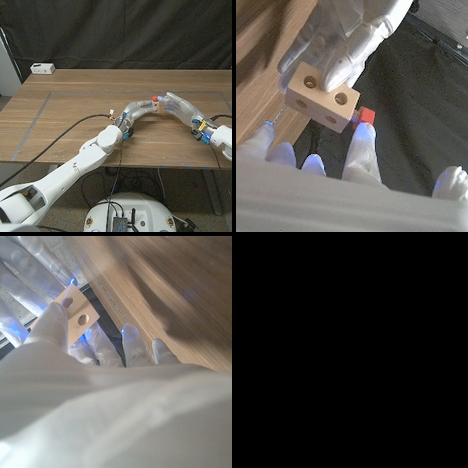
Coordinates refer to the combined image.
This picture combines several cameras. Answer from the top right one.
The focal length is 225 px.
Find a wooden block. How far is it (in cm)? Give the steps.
Pixel: (323, 98)
Opposite edges: (289, 81), (352, 114)
Size in the image = sqrt((352 - 289)^2 + (114 - 81)^2) = 71 px
True size: about 6.2 cm
Distance = focal length * true size / size in the image = 225 * 6.2 / 71 = 19.6 cm
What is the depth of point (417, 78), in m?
0.951
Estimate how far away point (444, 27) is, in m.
2.074
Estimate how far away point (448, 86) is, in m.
0.976
